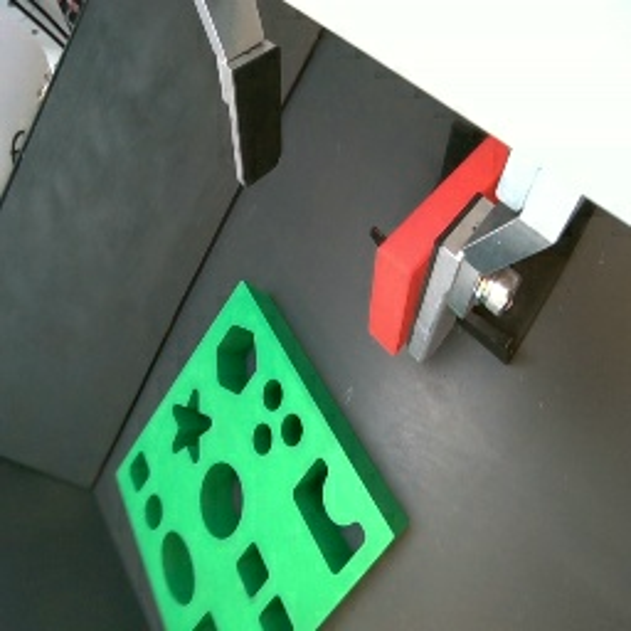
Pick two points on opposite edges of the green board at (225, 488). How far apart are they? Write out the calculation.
Real size: about 24.2 cm
Opposite edges: (139, 542), (340, 417)
Apparent size = sqrt((340 - 139)^2 + (542 - 417)^2) = 237 px
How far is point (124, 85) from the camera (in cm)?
42.2
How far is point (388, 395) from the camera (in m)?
0.360
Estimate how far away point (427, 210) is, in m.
0.241
